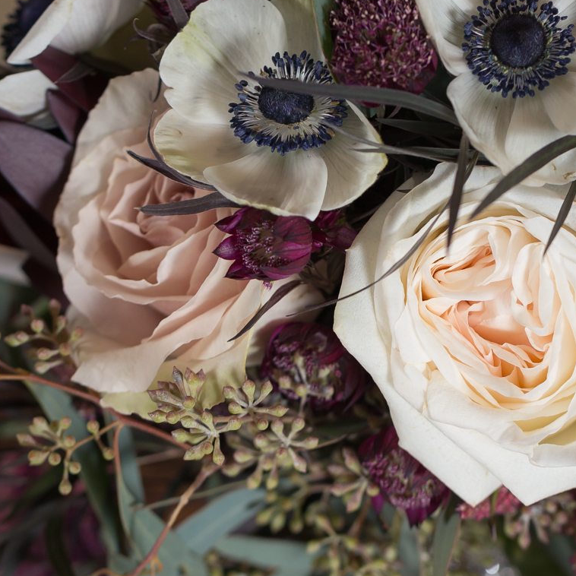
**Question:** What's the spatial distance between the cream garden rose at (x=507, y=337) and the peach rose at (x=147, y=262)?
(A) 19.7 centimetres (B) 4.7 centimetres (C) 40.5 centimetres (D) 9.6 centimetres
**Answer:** D

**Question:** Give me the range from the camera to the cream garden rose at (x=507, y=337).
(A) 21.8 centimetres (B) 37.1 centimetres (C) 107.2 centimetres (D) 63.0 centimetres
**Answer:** B

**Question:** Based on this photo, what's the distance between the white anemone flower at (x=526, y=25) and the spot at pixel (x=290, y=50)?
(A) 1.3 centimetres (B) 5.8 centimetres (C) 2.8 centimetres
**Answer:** B

